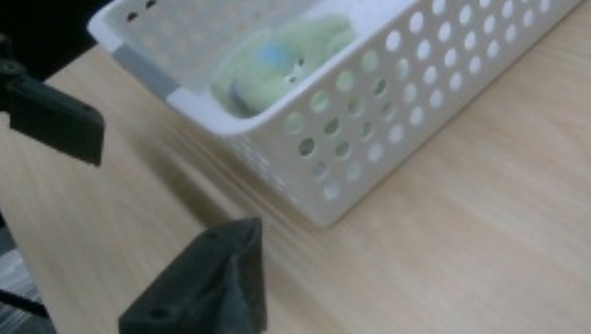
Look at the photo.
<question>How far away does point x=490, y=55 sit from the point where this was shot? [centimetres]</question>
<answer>Approximately 28.3 cm.</answer>
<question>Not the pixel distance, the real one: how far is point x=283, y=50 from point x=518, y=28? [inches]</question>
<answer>Estimated: 5.1 in.</answer>
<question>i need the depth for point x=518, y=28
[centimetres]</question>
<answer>I'd say 28.4 cm.</answer>
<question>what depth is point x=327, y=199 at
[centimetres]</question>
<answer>Its depth is about 26.3 cm.</answer>
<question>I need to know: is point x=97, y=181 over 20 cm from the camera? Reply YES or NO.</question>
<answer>YES.</answer>
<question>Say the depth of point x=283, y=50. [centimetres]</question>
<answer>The depth is 31.4 cm.</answer>
